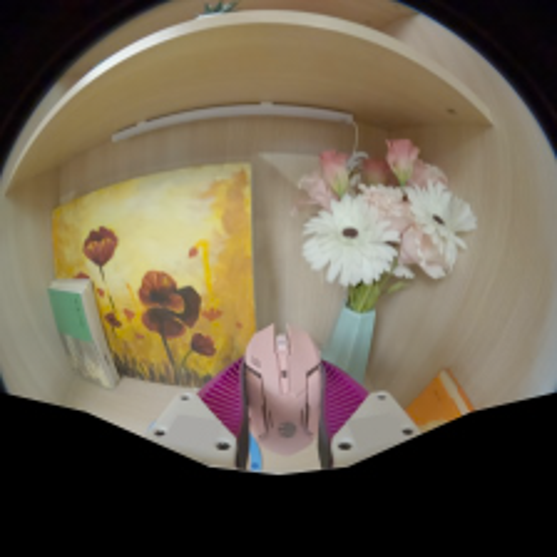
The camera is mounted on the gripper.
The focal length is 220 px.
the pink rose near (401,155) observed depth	18.6 centimetres.
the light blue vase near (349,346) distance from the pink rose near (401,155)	27.8 centimetres.
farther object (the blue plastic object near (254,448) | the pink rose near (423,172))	The blue plastic object.
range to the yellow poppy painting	30.3 centimetres.
